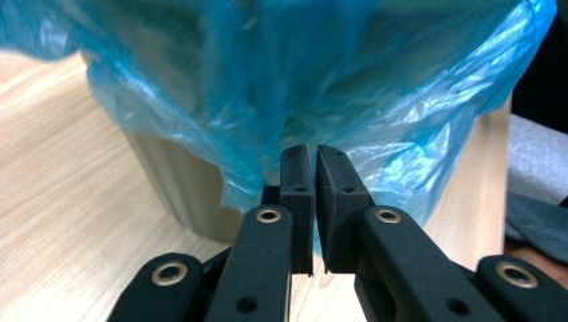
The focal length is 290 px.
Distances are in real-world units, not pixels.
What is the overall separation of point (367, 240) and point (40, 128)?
30.9 cm

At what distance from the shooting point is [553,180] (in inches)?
46.76

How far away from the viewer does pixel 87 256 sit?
0.655 feet

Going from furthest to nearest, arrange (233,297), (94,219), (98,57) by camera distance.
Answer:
(94,219)
(98,57)
(233,297)

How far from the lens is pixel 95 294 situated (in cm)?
18.7

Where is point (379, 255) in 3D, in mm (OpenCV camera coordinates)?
(21, 21, 63)

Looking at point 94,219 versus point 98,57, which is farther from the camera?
point 94,219

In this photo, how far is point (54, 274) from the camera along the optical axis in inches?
7.49

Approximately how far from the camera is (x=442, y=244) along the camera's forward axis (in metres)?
0.246

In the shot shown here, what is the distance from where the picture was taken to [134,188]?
0.237 meters

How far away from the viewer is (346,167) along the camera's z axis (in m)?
0.092

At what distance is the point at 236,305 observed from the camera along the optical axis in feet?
0.159

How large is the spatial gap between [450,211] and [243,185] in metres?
0.223

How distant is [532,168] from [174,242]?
1.504 meters

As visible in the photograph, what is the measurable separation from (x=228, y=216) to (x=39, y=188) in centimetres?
16.0

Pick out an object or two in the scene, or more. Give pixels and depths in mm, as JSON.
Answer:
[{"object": "beige bin", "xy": [181, 195], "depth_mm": 180}]

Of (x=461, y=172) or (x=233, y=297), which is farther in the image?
(x=461, y=172)

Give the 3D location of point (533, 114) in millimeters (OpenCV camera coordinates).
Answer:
(971, -181, 1122)
